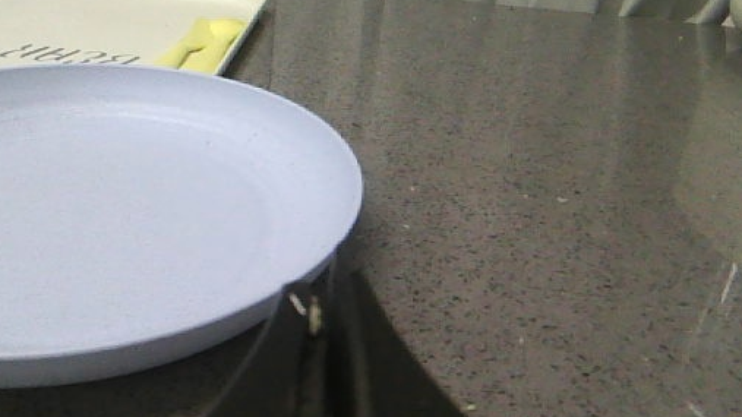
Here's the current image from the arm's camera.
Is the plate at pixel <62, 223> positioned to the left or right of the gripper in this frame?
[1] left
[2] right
[1]
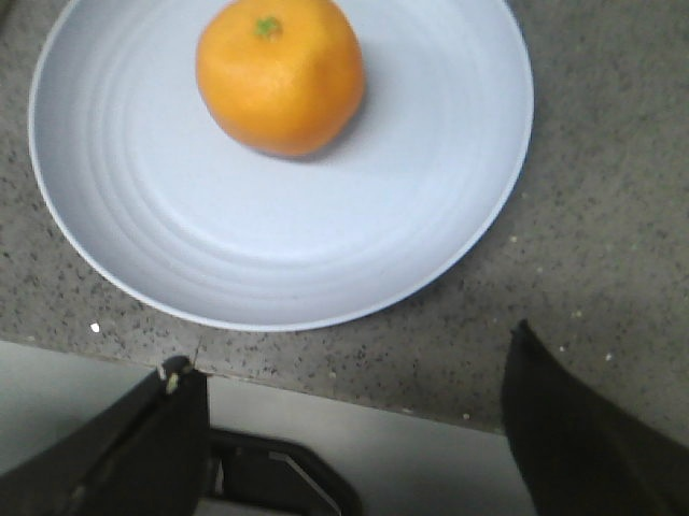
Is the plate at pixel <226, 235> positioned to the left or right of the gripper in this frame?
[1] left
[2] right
[1]
